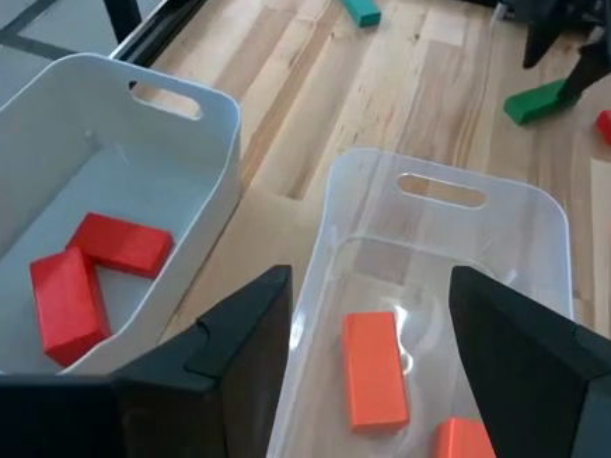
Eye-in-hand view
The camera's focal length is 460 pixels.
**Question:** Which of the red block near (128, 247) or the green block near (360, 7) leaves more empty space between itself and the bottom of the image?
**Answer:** the green block

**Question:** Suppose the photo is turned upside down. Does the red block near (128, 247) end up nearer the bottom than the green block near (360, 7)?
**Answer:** no

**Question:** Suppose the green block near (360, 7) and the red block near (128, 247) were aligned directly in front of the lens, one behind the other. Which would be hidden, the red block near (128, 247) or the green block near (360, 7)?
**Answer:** the green block

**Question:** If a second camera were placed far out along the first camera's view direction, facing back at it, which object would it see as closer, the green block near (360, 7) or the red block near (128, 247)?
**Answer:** the green block

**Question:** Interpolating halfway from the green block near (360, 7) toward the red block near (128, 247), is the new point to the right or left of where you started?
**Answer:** left

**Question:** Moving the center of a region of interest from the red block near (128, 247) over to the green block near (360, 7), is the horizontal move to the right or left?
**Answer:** right

